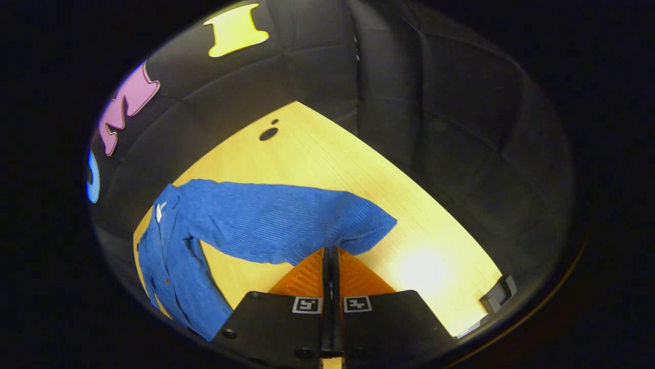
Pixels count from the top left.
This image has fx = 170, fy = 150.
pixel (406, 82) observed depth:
38.5 centimeters
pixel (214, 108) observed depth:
33.8 centimeters
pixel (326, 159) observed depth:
27.0 centimeters
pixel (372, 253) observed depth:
17.2 centimeters
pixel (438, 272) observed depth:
13.6 centimeters
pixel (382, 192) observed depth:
21.0 centimeters
